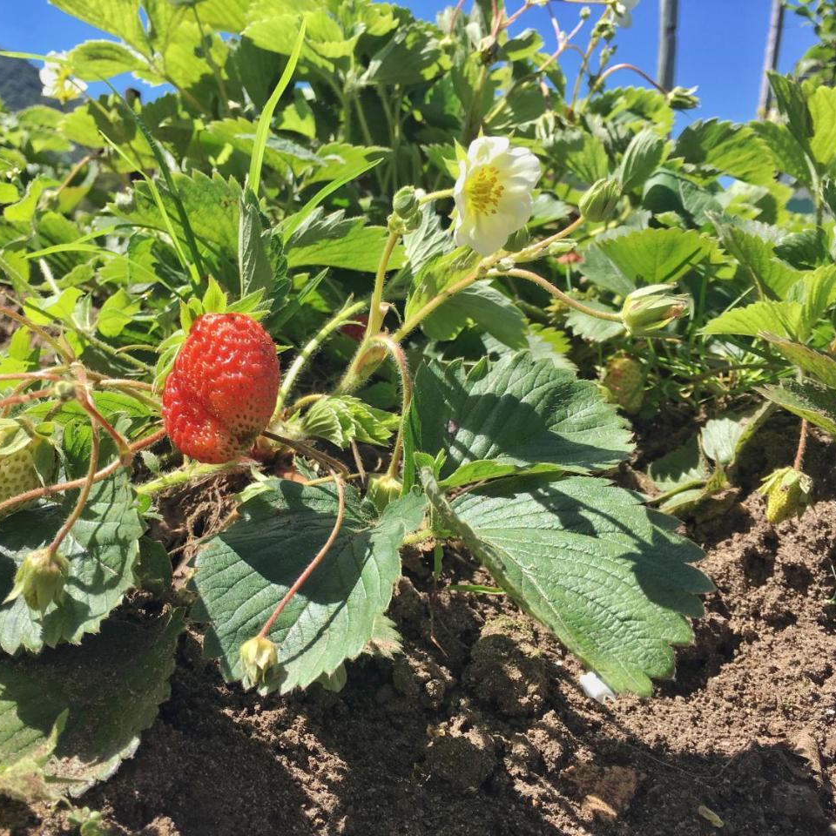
What's the depth of the ripe red strawberry at 220,388 in this frame? Approximately 26.1 centimeters.
What's the depth of the small green strawberry fruit at 1,470 in this frame? Approximately 26.0 centimeters.
What's the depth of the surface at 199,713 in this frame? Approximately 27.1 centimeters.
